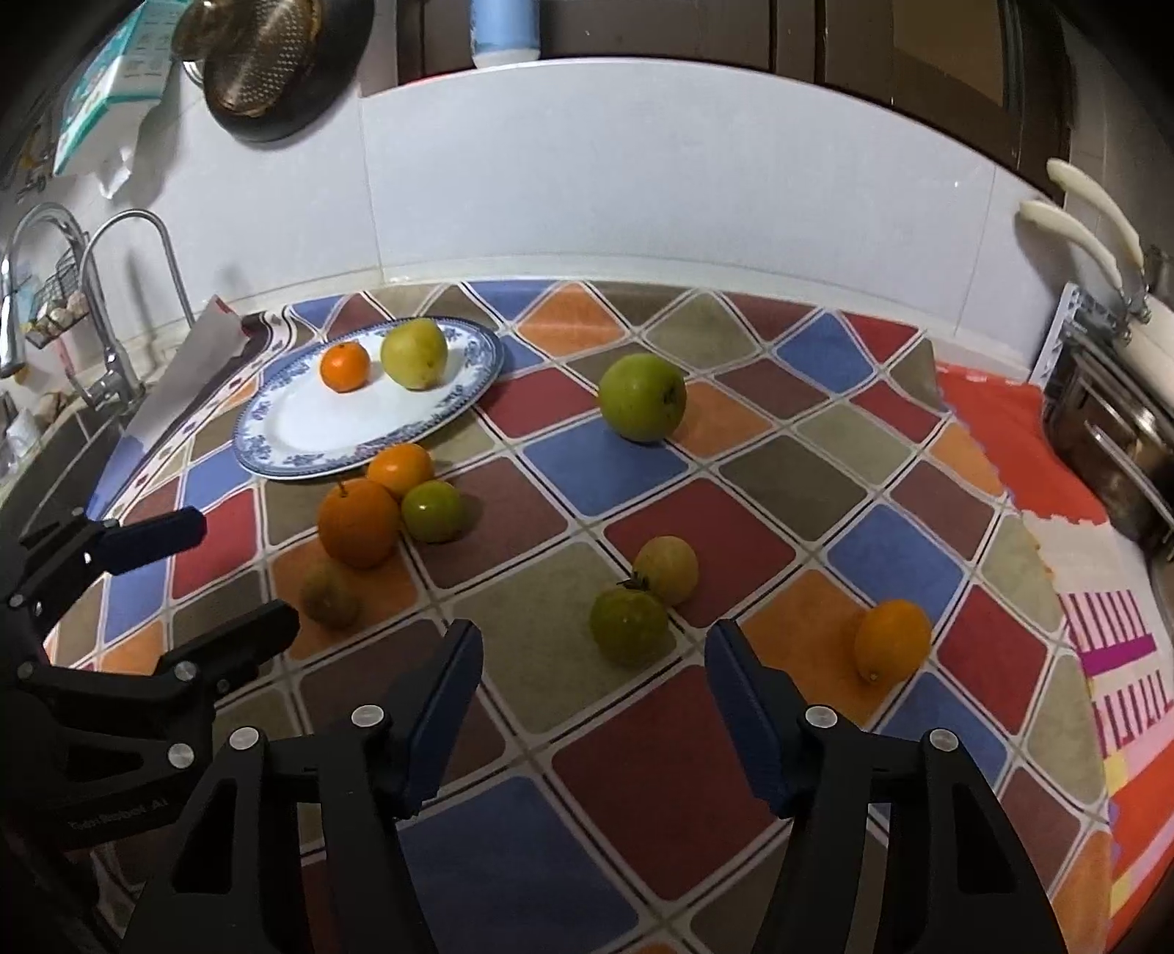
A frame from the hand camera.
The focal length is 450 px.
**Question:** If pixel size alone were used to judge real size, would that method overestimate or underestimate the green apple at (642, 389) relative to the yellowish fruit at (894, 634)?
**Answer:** underestimate

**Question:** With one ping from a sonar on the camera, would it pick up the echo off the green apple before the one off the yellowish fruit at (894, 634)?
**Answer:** no

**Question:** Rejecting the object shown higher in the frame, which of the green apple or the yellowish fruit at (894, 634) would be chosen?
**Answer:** the yellowish fruit

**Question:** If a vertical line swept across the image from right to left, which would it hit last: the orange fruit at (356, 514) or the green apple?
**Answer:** the orange fruit

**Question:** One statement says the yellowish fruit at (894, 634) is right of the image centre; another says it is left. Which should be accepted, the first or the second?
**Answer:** the first

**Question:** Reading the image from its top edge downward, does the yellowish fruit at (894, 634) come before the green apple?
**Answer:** no

